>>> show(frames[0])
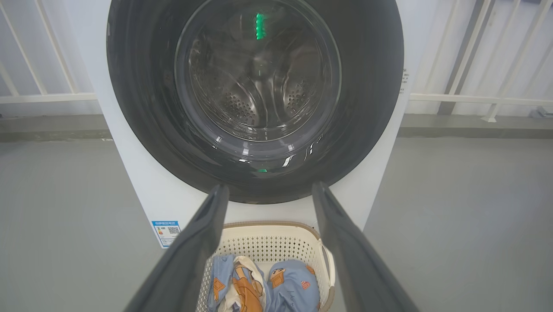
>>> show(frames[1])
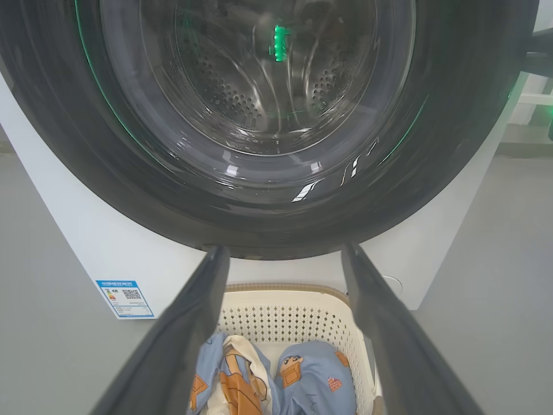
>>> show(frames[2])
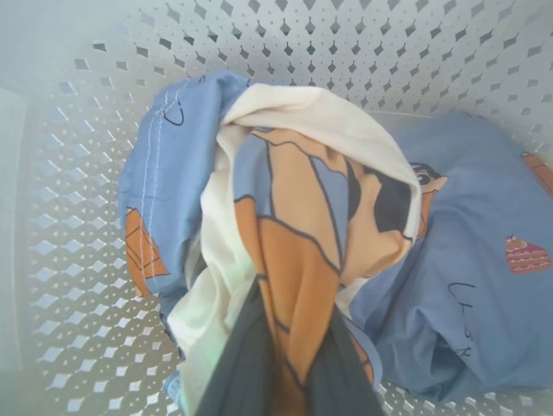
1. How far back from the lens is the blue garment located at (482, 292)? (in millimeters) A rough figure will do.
127
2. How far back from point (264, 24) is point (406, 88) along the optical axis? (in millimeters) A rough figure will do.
29
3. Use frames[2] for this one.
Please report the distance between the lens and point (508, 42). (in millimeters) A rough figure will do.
109
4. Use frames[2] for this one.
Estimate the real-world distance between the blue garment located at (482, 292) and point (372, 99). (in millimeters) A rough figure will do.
117
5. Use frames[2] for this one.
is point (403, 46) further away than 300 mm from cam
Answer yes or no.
no
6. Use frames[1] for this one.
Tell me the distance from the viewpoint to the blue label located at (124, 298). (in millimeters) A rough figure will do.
508
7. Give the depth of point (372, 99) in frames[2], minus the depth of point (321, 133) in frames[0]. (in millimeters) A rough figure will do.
-272
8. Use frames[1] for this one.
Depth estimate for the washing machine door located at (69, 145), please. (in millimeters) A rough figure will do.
301
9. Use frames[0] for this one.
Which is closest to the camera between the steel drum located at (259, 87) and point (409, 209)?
steel drum located at (259, 87)
